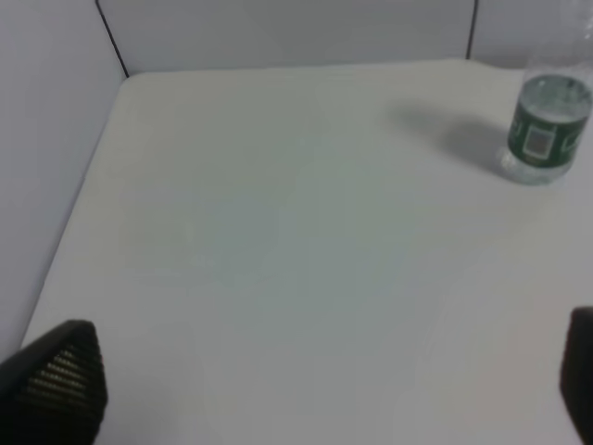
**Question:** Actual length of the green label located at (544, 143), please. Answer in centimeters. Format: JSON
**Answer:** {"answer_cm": 7.5}

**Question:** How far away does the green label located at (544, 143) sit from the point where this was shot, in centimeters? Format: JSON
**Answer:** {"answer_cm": 44.7}

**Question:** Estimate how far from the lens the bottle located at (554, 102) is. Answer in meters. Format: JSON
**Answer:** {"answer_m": 0.427}

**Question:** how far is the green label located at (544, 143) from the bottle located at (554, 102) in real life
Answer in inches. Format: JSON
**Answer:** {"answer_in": 1.3}

